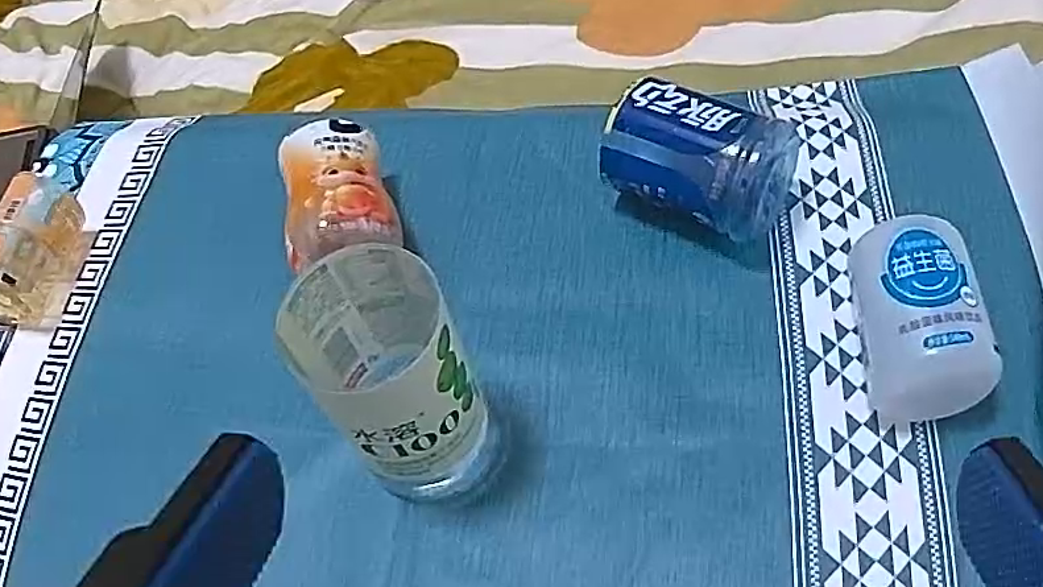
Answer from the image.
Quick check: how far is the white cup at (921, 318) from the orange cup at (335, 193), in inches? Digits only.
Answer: 10.8
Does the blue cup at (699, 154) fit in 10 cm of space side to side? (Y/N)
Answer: Y.
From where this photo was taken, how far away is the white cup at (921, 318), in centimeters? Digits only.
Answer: 31.4
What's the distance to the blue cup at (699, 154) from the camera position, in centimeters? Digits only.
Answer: 38.3
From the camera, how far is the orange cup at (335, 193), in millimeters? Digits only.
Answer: 379
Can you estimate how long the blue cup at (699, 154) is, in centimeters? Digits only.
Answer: 10.0
